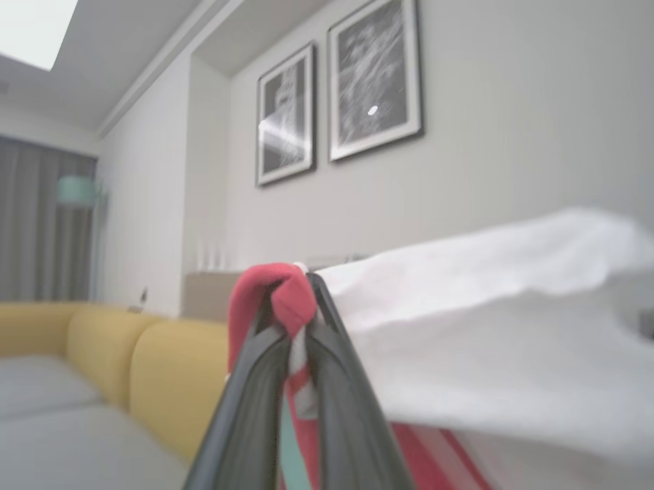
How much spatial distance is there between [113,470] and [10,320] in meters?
1.48

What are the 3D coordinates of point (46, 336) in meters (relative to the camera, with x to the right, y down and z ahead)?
(-1.545, 0.505, 1.642)

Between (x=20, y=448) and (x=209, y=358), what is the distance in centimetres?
51.0

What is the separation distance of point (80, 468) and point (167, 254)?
4.136 feet

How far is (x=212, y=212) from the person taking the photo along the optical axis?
1848mm

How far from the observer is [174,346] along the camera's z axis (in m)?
1.12

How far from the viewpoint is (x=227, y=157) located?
1939mm

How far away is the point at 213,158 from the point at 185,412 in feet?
4.57

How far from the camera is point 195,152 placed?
1.82m

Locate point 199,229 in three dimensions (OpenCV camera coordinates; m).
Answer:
(-0.706, -0.086, 1.786)

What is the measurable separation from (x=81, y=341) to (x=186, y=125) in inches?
50.73

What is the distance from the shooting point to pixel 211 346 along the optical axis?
97.5 centimetres

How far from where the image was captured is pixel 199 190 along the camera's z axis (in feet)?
5.93

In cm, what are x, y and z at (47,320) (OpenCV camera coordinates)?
(-153.9, 41.3, 164.5)

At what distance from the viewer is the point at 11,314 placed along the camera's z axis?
155.8 centimetres

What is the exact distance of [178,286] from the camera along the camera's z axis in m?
1.69

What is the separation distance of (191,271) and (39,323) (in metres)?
0.90

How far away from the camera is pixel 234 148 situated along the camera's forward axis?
1900mm
